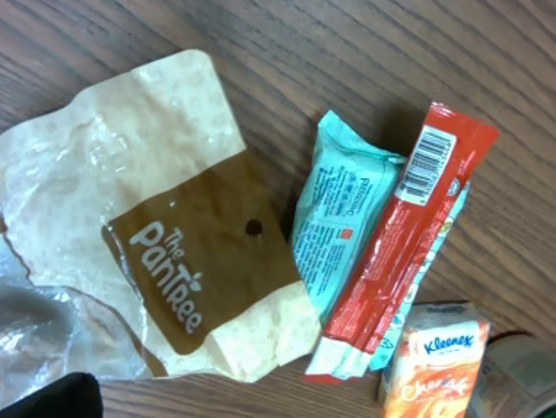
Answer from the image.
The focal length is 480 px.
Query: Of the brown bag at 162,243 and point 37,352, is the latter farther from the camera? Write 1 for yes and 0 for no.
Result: 1
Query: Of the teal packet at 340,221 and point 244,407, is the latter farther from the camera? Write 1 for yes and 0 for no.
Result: 1
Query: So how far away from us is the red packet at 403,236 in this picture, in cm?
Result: about 20.6cm
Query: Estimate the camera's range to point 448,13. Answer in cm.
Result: about 20.6cm
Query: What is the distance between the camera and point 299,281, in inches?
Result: about 8.4in
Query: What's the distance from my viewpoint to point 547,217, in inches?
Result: about 10.1in
